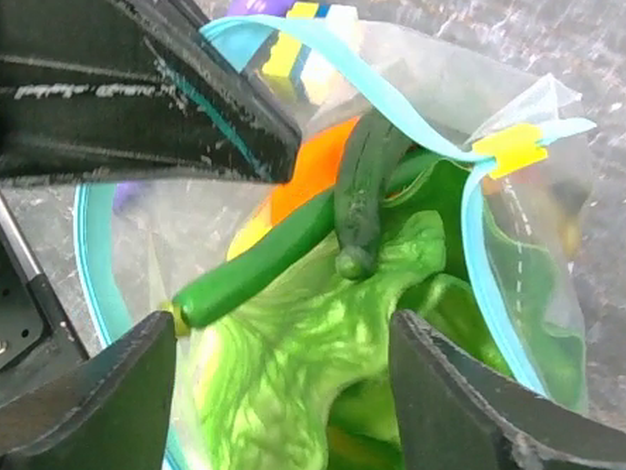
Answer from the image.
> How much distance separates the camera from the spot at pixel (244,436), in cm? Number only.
16.6
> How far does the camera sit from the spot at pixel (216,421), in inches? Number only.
6.7
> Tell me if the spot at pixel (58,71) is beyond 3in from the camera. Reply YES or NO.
YES
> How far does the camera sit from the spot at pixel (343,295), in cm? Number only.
17.6
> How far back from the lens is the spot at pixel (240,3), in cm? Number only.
45.3
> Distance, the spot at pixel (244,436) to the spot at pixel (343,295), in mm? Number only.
48
